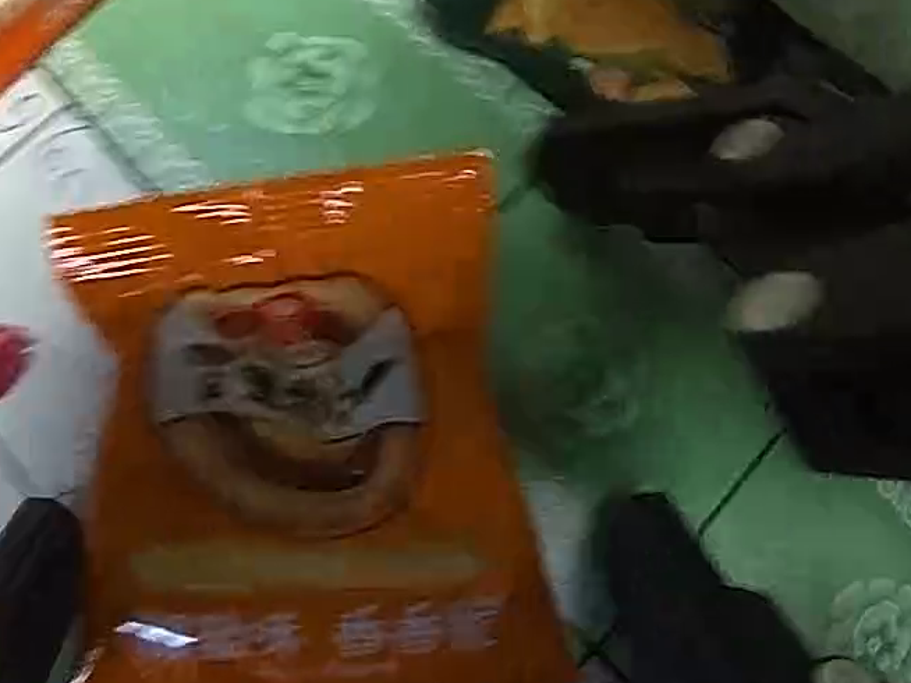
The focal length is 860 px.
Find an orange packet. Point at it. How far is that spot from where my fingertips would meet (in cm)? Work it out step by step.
Where the fingertips would meet: at (342, 503), depth ≈ 13.1 cm
Orange packet: at (309, 455), depth ≈ 10.3 cm
Ahead = object depth - fingertip depth = 10.3 - 13.1 = -2.8 cm
Right of the fingertips ≈ -0.4 cm
Down from the fingertips ≈ -1.4 cm
Straight-line distance = sqrt(ahead^2 + right^2 + down^2) = sqrt((-2.8)^2 + (-0.4)^2 + (-1.4)^2) = 3.2 cm
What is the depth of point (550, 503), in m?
0.121
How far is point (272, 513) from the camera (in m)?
0.099
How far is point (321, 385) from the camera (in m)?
0.108
